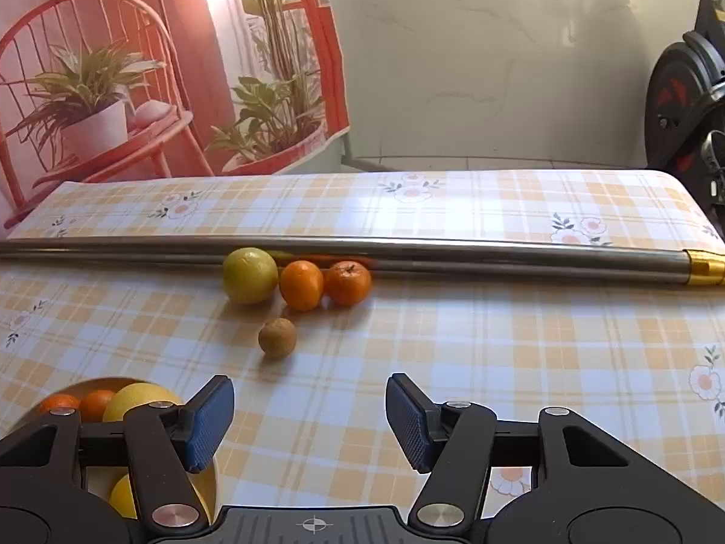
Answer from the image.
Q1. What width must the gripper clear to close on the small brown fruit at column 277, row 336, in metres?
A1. roughly 0.027 metres

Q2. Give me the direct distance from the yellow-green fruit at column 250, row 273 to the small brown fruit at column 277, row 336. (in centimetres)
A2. Just about 6.2 centimetres.

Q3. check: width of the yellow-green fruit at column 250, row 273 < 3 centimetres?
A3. no

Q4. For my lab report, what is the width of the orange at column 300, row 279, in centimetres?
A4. About 3.5 centimetres.

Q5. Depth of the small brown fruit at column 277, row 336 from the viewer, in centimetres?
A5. Roughly 31.8 centimetres from the viewpoint.

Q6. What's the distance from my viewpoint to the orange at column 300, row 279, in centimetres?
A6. The orange at column 300, row 279 sits about 34.7 centimetres away.

